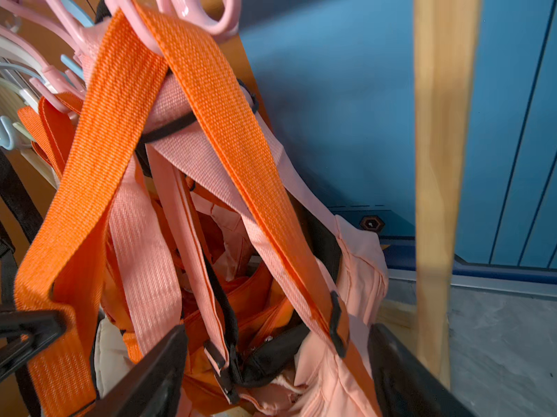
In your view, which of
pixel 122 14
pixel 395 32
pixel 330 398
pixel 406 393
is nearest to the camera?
pixel 406 393

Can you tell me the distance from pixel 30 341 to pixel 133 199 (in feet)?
0.31

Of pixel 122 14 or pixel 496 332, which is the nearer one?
pixel 122 14

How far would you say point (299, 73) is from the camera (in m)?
0.33

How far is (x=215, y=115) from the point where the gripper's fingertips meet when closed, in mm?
95

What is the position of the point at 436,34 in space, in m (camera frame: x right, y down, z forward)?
(0.048, -0.049, 0.070)

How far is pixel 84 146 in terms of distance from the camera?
115 mm

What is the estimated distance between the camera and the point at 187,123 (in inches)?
5.11

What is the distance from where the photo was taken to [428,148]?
0.09 meters

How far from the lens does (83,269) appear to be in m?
0.15

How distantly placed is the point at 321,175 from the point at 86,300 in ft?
1.18

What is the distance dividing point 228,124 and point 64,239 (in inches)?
4.37

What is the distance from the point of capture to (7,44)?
8.27 inches

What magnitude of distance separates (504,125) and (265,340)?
38.7cm

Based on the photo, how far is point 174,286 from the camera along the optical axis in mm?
198

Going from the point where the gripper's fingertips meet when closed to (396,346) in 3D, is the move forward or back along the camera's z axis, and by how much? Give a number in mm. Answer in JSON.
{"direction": "back", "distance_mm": 18}

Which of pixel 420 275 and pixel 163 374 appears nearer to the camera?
pixel 163 374

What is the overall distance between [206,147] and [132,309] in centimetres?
14.2

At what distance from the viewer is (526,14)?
22.6 centimetres

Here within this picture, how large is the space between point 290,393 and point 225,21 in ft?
1.28

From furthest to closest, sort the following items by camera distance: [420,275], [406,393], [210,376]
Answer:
[210,376], [420,275], [406,393]

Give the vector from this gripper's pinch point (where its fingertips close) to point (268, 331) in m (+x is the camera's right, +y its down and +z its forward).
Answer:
(-0.013, 0.101, 0.213)

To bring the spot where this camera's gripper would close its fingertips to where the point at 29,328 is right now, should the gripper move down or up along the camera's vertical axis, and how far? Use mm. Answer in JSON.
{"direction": "down", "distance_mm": 18}

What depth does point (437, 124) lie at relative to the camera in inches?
3.33

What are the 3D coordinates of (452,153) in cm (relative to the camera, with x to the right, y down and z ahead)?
(6.6, -2.0, 8.9)

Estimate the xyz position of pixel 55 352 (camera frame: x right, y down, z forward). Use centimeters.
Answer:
(-14.6, 8.8, 15.4)
